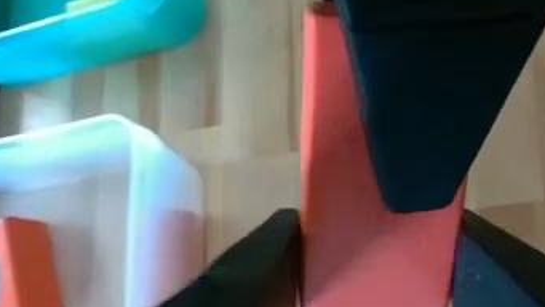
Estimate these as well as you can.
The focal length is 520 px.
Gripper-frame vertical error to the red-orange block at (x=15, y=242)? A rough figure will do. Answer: 4in down
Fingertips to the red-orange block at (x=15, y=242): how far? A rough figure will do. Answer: approx. 11in
